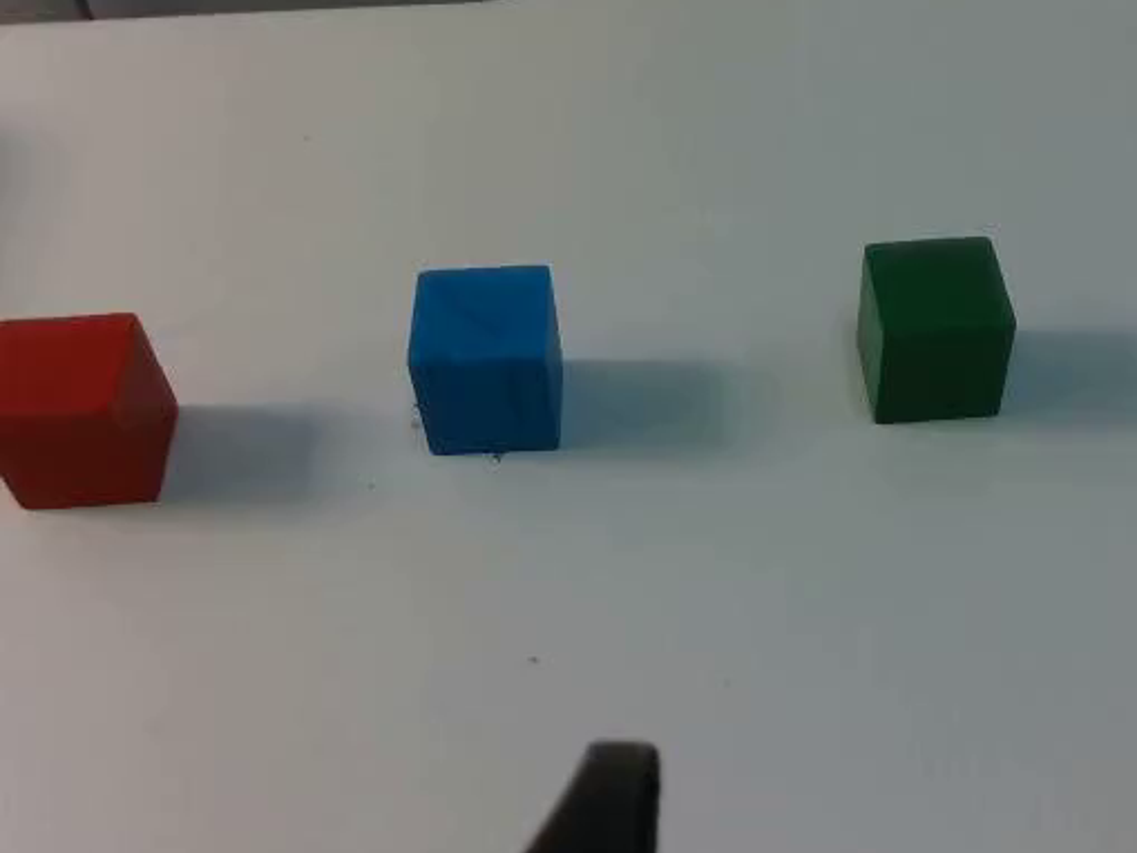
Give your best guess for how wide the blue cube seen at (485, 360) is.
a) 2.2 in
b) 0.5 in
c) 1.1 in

a)

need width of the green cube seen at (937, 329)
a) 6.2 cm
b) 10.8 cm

a)

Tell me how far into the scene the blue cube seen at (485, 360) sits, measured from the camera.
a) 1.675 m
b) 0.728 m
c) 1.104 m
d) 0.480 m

d)

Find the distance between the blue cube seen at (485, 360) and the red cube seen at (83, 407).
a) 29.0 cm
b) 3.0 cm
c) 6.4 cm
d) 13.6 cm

d)

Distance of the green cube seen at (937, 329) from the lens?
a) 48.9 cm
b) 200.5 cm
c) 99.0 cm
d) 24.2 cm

a)

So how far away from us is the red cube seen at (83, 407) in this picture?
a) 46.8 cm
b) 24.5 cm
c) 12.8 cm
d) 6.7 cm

a)

